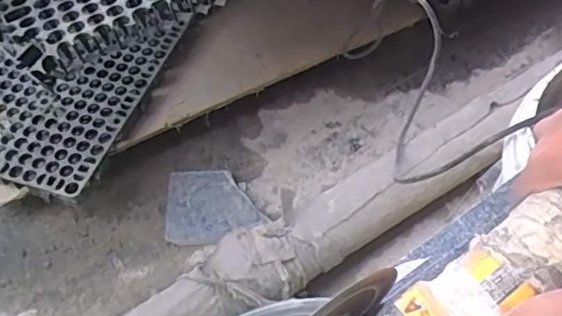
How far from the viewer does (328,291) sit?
2.508 feet

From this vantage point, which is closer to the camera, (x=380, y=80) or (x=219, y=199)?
(x=219, y=199)

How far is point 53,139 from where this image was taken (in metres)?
0.822

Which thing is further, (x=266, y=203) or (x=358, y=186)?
(x=266, y=203)

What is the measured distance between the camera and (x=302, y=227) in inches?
27.97

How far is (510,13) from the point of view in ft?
3.331

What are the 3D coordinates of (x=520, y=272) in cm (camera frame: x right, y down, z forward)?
(14.0, 6.7, 32.6)

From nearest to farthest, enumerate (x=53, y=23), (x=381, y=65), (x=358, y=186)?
(x=53, y=23) < (x=358, y=186) < (x=381, y=65)

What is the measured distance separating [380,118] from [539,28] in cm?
35.3

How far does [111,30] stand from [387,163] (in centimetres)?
39.8

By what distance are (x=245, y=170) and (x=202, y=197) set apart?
85 mm

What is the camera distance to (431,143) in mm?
785

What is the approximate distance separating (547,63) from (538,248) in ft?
2.070

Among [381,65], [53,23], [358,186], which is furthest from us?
[381,65]

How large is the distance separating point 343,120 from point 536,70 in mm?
304

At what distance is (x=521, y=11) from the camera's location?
1.019 m

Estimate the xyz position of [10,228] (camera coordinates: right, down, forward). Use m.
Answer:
(-0.401, 0.105, 0.827)

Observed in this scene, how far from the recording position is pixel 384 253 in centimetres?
79.1

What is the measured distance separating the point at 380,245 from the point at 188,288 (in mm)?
281

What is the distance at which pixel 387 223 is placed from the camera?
2.483ft

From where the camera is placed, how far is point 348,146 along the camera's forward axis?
88.9cm

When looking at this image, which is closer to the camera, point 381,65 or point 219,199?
point 219,199

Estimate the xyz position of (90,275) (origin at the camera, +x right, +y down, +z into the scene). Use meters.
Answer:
(-0.269, 0.166, 0.787)
